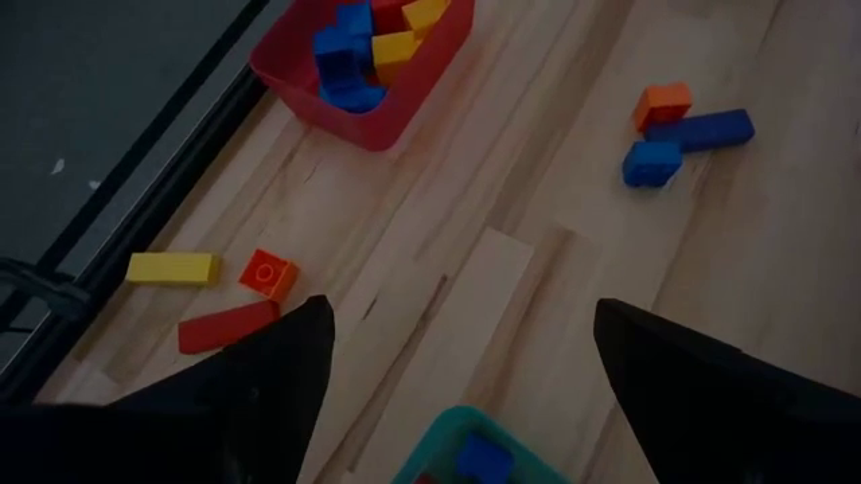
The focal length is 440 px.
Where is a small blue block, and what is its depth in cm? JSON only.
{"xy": [653, 160], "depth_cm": 31.7}
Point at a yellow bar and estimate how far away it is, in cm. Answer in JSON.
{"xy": [156, 268], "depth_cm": 35.1}
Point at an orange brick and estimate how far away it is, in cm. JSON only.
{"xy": [665, 102], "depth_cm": 33.2}
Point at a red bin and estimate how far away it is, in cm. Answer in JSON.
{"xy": [283, 55], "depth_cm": 37.1}
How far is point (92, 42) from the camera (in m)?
1.707
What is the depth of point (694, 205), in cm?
33.5
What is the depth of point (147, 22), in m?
1.717
